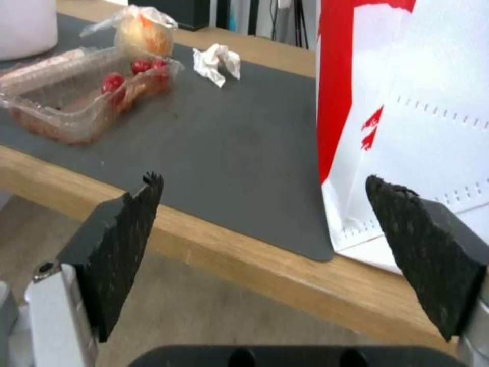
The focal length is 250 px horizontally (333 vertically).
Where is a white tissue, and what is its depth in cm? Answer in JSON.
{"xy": [206, 61], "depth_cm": 40.2}
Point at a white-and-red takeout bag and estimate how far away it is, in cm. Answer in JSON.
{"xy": [403, 64], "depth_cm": 14.8}
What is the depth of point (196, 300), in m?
1.046
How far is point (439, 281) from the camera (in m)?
0.082
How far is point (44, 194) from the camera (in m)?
0.226
